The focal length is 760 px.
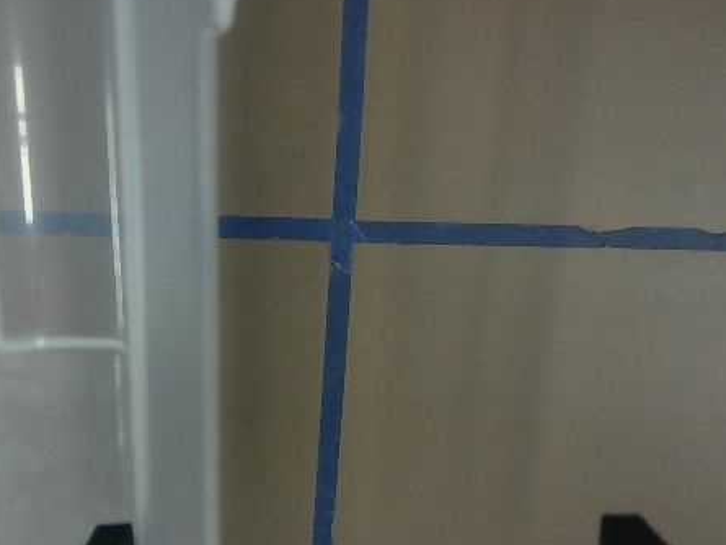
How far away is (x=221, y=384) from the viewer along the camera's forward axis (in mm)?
338

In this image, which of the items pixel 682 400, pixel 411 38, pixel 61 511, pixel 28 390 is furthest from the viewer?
pixel 682 400

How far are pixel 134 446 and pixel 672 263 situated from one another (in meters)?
0.256

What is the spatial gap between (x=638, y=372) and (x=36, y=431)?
0.278 meters

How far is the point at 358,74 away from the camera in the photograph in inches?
11.88

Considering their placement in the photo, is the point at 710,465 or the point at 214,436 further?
the point at 710,465

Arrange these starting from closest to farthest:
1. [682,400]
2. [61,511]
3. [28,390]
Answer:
[28,390], [61,511], [682,400]

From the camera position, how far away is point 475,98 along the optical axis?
31.1cm

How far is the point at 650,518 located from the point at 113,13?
345 mm

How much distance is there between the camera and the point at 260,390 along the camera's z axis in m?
0.342

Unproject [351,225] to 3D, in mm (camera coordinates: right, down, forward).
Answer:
(-5, -20, 322)

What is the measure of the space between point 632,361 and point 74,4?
28.6 centimetres

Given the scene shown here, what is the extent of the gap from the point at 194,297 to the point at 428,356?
10.8 cm

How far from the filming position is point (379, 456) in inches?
14.23

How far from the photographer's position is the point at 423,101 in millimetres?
309

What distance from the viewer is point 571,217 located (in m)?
0.335

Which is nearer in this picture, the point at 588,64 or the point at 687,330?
the point at 588,64

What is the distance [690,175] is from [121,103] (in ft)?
0.788

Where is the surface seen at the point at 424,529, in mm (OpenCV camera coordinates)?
(30, 127, 379)

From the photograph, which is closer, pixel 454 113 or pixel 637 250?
pixel 454 113

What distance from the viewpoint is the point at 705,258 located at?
1.147 feet

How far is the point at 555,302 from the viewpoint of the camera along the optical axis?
34.7cm

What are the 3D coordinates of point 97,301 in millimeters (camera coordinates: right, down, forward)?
(-114, 12, 318)
